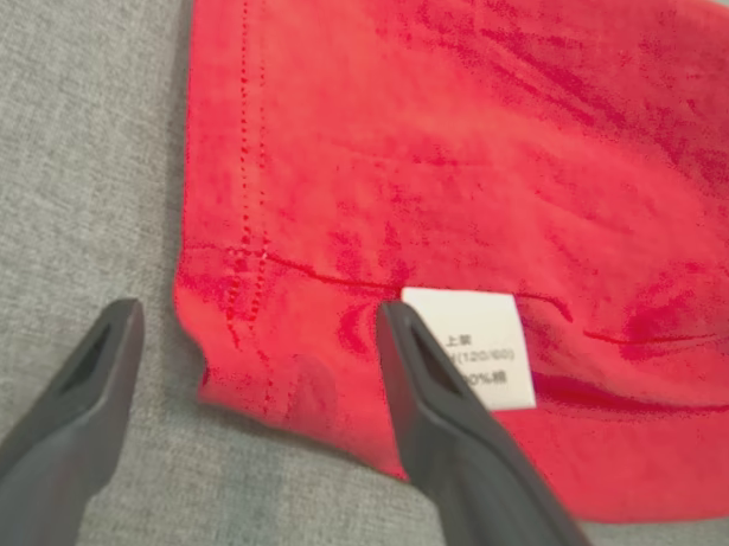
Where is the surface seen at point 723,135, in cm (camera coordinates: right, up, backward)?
(9.8, 3.8, -18.2)

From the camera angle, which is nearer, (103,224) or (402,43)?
(103,224)

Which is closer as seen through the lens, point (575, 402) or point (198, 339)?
point (198, 339)

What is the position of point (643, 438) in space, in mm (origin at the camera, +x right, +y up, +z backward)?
(76, -46, -176)

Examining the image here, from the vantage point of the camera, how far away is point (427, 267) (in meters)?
0.146

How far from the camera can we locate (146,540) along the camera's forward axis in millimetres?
97

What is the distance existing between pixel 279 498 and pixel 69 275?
0.200 ft

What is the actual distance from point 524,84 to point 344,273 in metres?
0.080

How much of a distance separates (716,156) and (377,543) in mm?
143

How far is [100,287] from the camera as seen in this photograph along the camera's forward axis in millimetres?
102

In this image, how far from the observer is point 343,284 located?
0.451ft

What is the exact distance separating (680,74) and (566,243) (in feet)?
0.190

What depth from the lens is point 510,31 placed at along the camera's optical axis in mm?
172

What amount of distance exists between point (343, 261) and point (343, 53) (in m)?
0.056

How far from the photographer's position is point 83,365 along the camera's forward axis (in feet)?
0.264

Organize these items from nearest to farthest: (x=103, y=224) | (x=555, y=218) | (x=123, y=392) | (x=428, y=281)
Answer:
1. (x=123, y=392)
2. (x=103, y=224)
3. (x=428, y=281)
4. (x=555, y=218)

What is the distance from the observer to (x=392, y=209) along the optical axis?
148 millimetres

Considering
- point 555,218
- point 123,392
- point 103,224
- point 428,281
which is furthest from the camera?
point 555,218

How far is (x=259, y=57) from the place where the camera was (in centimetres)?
13.5

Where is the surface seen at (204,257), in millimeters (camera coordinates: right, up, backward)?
(-32, 3, -115)

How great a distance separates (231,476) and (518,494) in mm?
60

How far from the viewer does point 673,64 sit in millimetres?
178
